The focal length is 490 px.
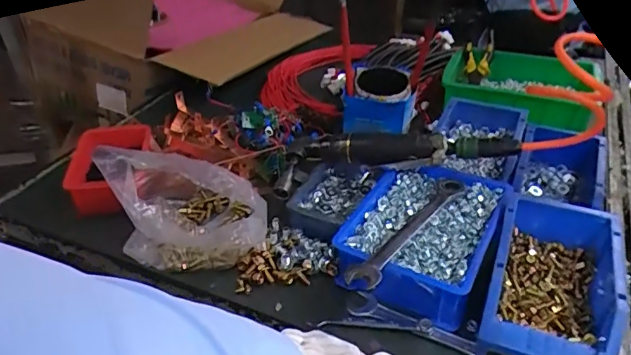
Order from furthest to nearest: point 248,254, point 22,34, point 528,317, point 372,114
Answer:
point 22,34, point 372,114, point 248,254, point 528,317

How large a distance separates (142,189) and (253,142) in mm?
169

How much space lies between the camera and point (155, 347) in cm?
19.1

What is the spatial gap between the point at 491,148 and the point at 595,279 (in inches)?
6.97

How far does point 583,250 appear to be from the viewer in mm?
539

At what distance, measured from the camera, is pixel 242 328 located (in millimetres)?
236

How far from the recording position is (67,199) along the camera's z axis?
63.4cm

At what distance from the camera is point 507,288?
0.510 m

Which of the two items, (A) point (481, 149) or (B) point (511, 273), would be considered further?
(A) point (481, 149)

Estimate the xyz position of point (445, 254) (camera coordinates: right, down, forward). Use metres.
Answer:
(0.138, 0.082, 0.523)

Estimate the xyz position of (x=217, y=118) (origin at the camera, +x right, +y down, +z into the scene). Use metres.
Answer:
(-0.141, -0.085, 0.709)

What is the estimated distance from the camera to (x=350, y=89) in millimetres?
722

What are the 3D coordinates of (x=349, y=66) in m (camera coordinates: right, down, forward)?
(0.050, -0.164, 0.722)

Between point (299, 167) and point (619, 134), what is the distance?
54.8 cm

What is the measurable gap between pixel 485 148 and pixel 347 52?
244 millimetres

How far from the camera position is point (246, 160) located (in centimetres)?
68.9

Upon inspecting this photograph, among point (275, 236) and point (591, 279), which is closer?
point (591, 279)

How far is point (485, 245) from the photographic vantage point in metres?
0.510

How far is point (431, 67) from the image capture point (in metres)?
0.910

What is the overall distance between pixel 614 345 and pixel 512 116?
384 millimetres

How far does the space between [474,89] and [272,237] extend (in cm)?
41.1

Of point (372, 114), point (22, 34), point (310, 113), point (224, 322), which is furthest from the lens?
point (22, 34)

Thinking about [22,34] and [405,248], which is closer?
[405,248]
